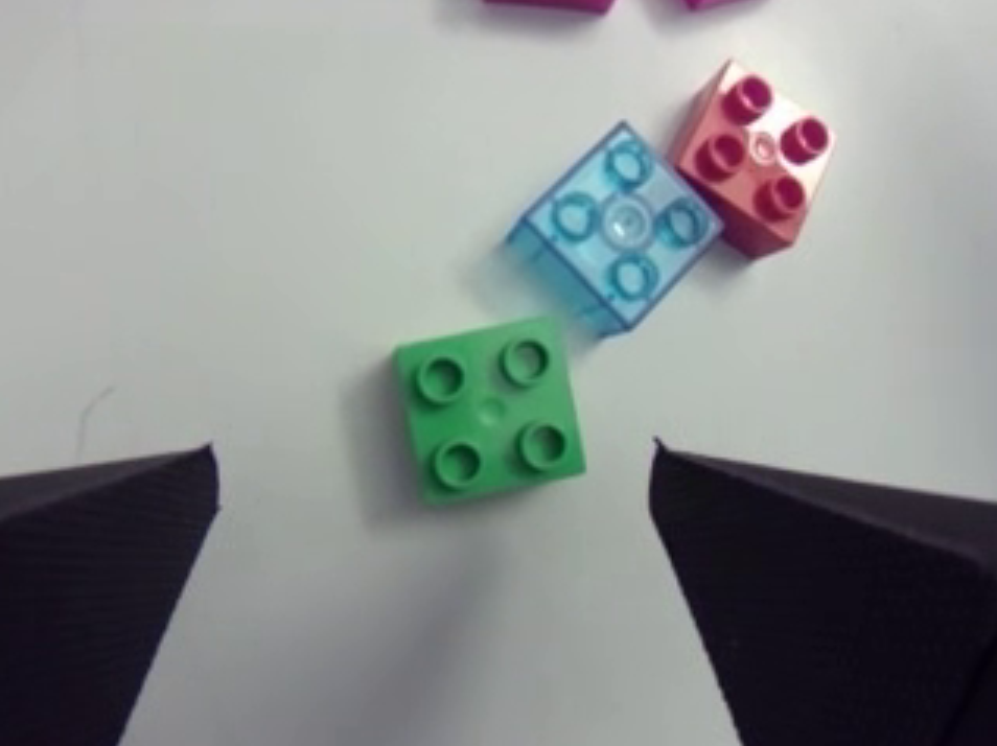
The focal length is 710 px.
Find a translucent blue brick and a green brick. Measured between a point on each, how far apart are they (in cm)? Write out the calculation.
Translucent blue brick: at (619, 230), depth ≈ 13.8 cm
Green brick: at (484, 383), depth ≈ 13.9 cm
Difference in the image plane ≈ 4.1 cm
Depth difference = 13.9 − 13.8 = 0.1 cm
Distance = √(difference in the image plane² + depth difference²) = √(4.1² + 0.1²) = 4.1 cm
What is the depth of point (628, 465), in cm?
15.0
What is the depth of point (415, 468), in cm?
14.9
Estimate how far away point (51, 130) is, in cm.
15.7
